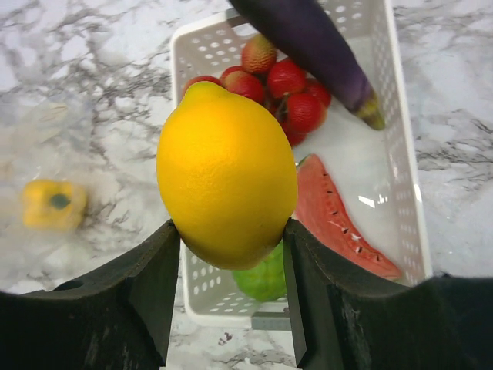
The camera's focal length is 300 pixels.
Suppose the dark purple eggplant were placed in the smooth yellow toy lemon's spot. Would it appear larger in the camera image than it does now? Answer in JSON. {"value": "yes"}
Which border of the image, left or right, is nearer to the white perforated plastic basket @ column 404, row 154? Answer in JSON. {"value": "right"}
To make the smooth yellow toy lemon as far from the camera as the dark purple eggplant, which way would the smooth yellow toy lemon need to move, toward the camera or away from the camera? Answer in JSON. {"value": "away from the camera"}
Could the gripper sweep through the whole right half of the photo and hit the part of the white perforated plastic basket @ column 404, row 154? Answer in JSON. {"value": "yes"}
